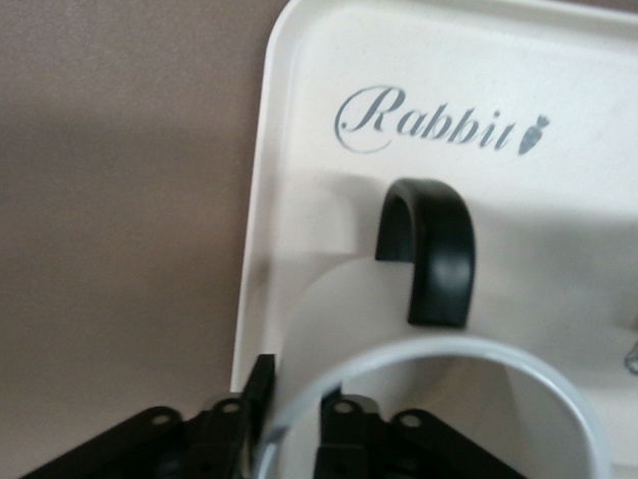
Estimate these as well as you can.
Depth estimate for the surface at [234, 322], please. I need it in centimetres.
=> That's 18.6 centimetres.
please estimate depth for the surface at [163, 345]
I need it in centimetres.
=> It's about 18.8 centimetres away.
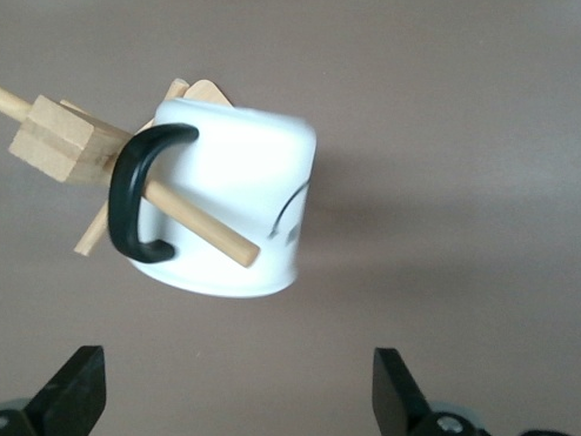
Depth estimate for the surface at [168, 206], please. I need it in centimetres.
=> That's 18.5 centimetres.
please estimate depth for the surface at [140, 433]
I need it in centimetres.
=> It's about 51.3 centimetres away.
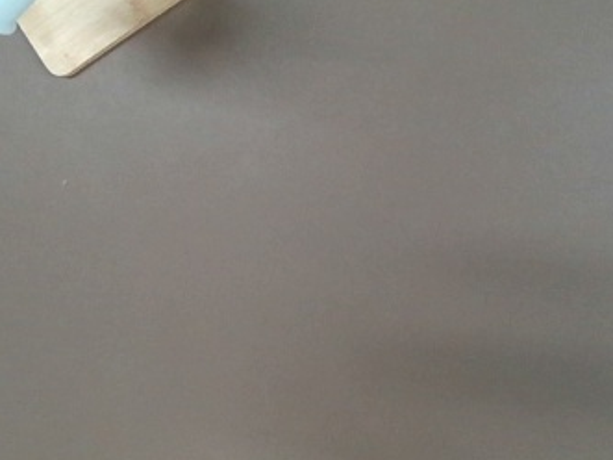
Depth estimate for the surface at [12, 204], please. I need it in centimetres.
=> That's 64.3 centimetres.
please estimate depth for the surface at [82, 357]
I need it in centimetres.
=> It's about 65.6 centimetres away.
